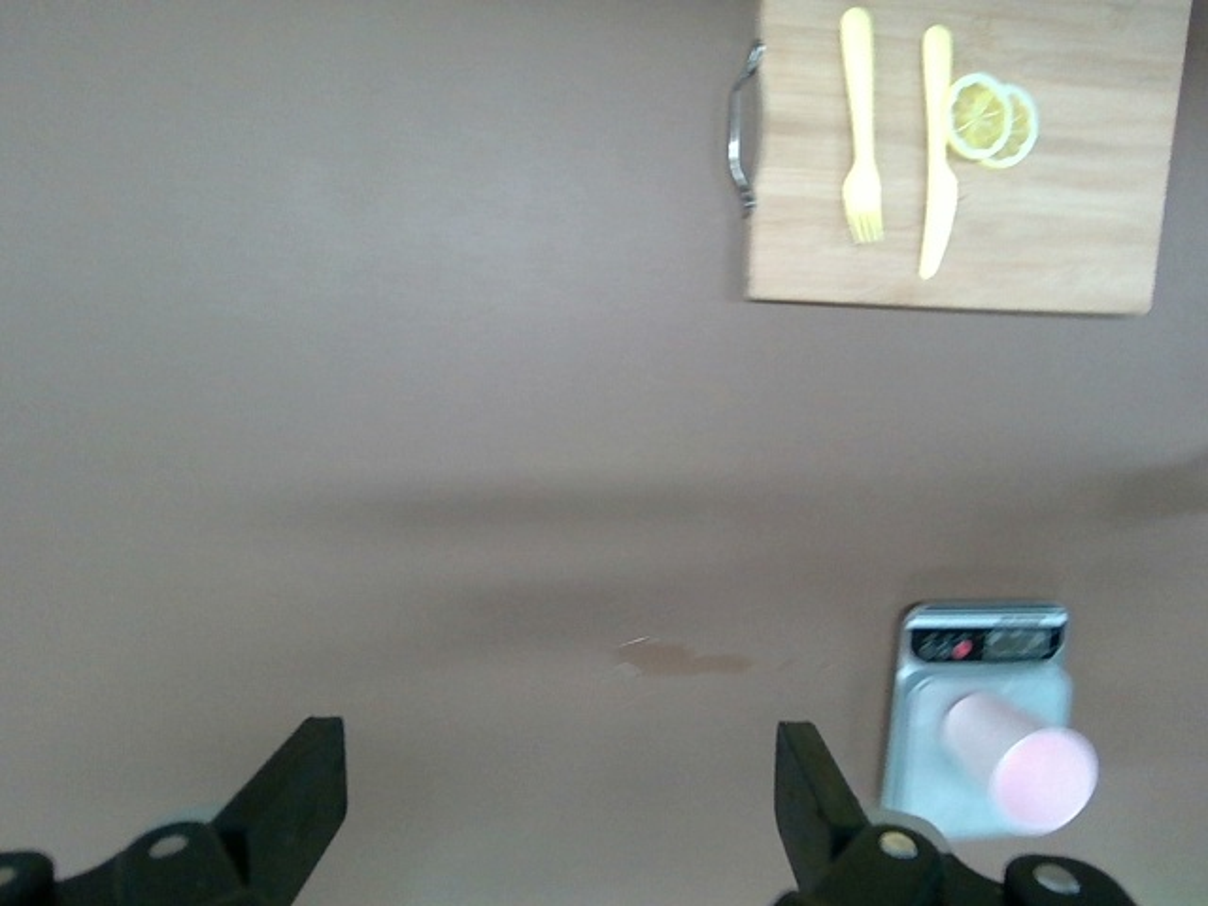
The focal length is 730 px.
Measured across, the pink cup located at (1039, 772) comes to 63mm.
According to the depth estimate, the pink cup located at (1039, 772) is 521mm from the camera.
